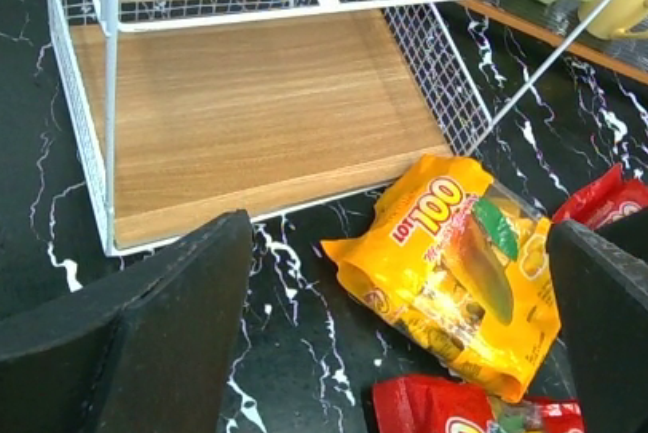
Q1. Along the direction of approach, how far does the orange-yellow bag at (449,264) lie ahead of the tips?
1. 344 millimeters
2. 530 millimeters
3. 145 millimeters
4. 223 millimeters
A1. 3

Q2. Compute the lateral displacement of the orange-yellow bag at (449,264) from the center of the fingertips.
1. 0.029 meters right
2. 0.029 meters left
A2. 1

